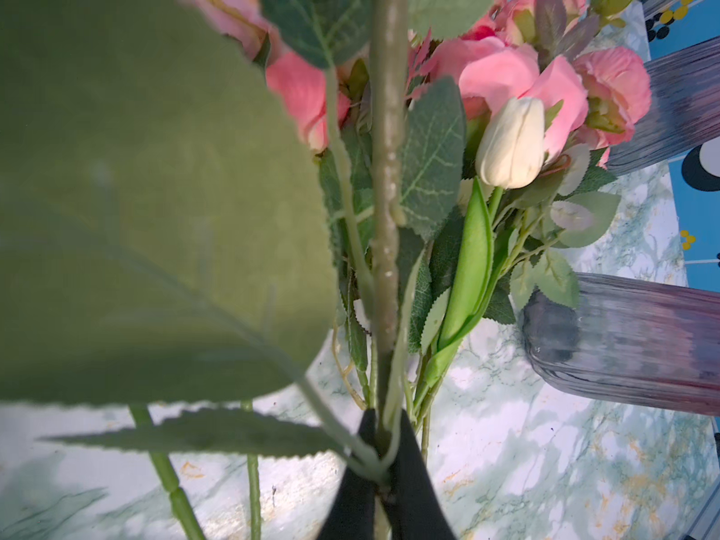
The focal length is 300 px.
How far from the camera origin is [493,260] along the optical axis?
202 mm

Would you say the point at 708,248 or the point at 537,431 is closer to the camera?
the point at 537,431

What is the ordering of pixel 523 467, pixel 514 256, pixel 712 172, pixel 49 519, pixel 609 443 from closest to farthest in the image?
pixel 49 519 → pixel 514 256 → pixel 523 467 → pixel 609 443 → pixel 712 172

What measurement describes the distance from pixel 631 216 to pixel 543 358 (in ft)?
0.921

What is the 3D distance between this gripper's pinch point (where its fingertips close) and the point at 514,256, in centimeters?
15.8

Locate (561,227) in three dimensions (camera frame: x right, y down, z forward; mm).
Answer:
(149, -29, 213)

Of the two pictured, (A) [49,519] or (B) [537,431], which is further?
(B) [537,431]

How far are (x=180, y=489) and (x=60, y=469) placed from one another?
0.051 meters

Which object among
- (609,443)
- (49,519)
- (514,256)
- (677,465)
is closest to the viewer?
(49,519)

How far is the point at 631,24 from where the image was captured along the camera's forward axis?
422mm

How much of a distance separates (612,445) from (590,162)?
31.5 cm

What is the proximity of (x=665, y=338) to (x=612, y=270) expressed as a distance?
0.212m

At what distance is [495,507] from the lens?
0.259 meters

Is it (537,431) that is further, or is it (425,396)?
(537,431)

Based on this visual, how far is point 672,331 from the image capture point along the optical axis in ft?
0.609

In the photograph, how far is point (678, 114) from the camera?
0.261 m

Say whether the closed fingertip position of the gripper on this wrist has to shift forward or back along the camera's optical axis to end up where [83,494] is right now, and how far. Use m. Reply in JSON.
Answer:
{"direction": "forward", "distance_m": 0.056}

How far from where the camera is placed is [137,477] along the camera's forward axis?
0.162m

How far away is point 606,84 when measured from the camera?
0.657ft

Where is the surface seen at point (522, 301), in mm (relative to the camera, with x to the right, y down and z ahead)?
(123, 22, 221)

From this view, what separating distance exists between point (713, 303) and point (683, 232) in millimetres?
475

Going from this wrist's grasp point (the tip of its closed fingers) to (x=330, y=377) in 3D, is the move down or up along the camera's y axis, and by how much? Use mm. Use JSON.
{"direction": "down", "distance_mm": 20}

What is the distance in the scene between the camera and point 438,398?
0.240m

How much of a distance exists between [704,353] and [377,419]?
0.733 ft

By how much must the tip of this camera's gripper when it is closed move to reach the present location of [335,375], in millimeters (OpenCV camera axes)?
(-22, 19, 108)

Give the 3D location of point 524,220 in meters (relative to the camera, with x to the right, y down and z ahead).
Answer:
(0.119, -0.033, 0.209)

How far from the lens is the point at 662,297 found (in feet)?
0.647
